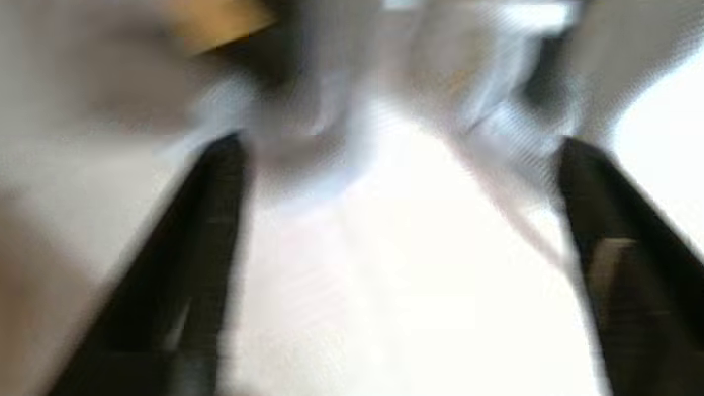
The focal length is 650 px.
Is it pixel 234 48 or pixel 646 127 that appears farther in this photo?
pixel 646 127

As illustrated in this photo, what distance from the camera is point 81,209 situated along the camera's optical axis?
309 millimetres

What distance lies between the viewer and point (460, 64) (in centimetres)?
25.3

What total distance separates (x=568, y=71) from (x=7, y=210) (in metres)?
0.259

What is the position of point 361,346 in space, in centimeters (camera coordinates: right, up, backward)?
(0.6, -9.5, -42.2)

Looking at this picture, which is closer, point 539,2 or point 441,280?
point 539,2

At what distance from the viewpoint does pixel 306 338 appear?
1.330ft

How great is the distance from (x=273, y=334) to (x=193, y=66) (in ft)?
0.679

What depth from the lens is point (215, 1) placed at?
0.715ft

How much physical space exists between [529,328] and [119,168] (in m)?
0.293

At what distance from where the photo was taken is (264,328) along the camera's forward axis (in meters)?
0.390

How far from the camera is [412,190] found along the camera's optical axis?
1.133 feet

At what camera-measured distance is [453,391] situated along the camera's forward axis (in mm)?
478

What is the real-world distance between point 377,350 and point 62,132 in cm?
24.2

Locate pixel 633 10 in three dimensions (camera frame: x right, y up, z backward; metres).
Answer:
(0.112, 0.075, -0.258)

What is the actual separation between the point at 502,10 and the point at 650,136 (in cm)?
16.0

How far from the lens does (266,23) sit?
0.742 ft

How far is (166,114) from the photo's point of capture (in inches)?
10.32

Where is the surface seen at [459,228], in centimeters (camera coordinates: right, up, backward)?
(6.1, -1.7, -37.2)

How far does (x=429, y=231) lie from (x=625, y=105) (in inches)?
4.88

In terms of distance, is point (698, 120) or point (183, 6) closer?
point (183, 6)
